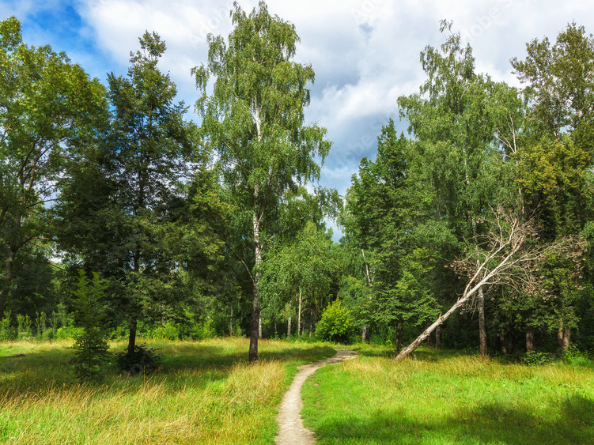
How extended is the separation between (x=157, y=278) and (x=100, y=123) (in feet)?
23.6

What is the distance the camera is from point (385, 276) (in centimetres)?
2008

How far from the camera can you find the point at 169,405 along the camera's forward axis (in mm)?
8270

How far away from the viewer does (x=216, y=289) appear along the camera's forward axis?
15.4 meters

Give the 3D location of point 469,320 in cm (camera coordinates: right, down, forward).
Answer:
(1358, 770, 2607)

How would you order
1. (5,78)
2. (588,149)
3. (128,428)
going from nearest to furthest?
(128,428)
(5,78)
(588,149)

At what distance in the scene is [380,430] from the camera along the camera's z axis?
746 centimetres

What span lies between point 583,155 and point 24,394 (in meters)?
25.1

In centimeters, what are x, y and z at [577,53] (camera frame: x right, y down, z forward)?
(1829, -1102, 2121)

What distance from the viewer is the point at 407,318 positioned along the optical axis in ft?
60.6

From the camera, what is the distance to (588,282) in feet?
64.5

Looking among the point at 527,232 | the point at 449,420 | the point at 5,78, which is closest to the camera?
the point at 449,420

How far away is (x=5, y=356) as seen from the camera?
59.5 feet

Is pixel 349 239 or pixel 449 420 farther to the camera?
pixel 349 239

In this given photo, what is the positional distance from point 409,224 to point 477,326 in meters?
12.5

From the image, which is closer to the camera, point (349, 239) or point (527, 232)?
point (527, 232)

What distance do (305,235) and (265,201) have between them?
2.76 metres

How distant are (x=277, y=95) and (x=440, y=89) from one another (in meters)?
12.8

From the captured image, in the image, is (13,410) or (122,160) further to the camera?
(122,160)

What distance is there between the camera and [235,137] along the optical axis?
17379mm

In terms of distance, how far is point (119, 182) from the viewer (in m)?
14.4

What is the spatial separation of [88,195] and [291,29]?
13.8 m

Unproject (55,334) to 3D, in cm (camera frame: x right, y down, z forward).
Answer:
(-1940, 907, 2863)
